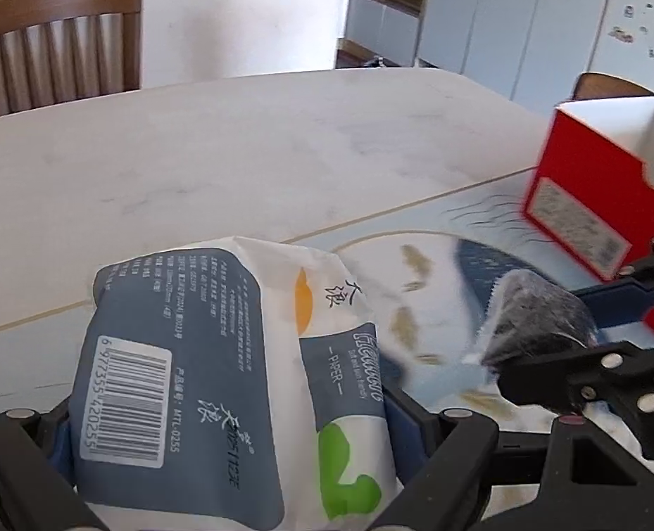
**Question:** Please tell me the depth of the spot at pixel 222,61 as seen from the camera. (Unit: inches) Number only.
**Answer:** 50.1

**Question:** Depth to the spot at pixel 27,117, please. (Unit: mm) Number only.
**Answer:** 468

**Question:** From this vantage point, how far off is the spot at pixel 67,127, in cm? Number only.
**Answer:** 46.3

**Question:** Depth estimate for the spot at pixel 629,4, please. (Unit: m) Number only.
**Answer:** 1.675

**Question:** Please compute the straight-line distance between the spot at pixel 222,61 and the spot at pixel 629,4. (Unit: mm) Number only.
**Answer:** 1643

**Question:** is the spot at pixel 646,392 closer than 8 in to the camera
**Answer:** yep

